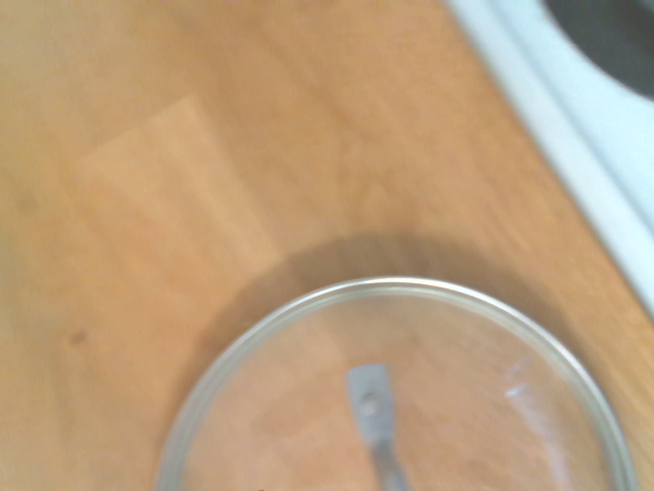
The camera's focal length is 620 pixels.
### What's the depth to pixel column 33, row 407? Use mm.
About 219 mm.

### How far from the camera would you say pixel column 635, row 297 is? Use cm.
About 22.0 cm.

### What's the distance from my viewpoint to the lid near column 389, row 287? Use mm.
About 220 mm.

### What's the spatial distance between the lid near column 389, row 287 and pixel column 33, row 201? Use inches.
About 5.3 in.

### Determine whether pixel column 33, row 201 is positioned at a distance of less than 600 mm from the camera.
Yes.

